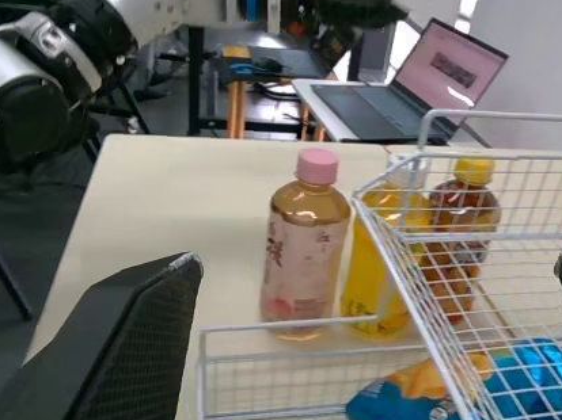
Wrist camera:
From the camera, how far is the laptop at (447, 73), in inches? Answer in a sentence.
Relative to the camera, the laptop at (447, 73) sits at a depth of 50.0 in.
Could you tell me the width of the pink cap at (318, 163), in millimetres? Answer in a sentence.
The estimated width of the pink cap at (318, 163) is 30 mm.
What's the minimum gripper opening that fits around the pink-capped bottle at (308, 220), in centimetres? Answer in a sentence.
A grasp on the pink-capped bottle at (308, 220) requires a jaw opening of about 6.0 cm.
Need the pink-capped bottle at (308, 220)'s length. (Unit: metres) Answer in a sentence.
In real life, the pink-capped bottle at (308, 220) is about 0.136 m long.
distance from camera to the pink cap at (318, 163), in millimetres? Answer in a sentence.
The distance from the camera to the pink cap at (318, 163) is 385 mm.
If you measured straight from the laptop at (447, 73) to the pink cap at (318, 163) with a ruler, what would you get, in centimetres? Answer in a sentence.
The distance from the laptop at (447, 73) to the pink cap at (318, 163) is 97.6 cm.
